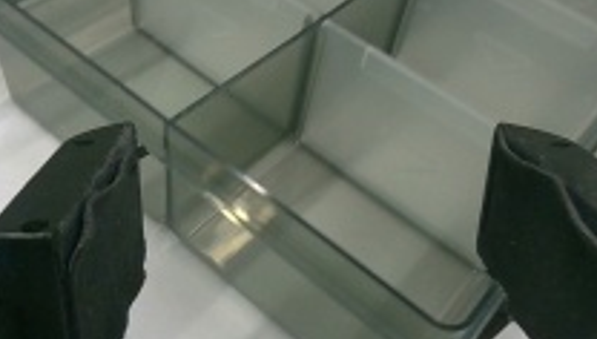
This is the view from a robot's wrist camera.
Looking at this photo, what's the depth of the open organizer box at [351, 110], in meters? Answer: 0.153
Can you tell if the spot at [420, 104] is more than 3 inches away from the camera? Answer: yes
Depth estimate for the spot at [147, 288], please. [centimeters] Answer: 13.9
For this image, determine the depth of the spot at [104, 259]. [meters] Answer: 0.079
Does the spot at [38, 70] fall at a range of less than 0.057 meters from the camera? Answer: no
